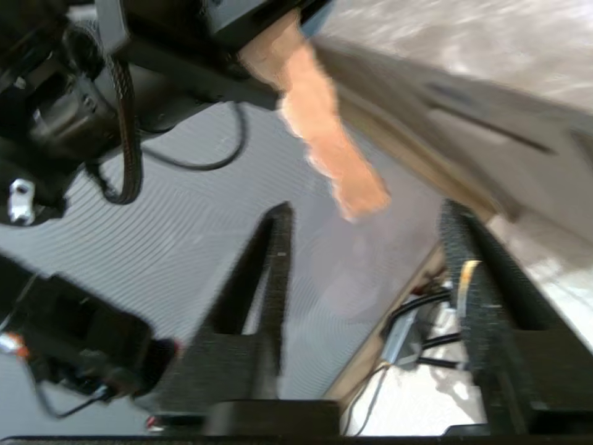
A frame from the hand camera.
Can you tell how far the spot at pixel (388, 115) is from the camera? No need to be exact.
About 78 cm.
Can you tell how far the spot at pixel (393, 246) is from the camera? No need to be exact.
About 110 cm.
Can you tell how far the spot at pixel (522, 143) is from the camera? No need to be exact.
About 53 cm.
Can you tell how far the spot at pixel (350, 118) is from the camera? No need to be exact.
About 83 cm.
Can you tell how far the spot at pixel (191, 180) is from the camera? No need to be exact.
About 79 cm.
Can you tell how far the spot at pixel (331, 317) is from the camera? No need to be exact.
About 116 cm.
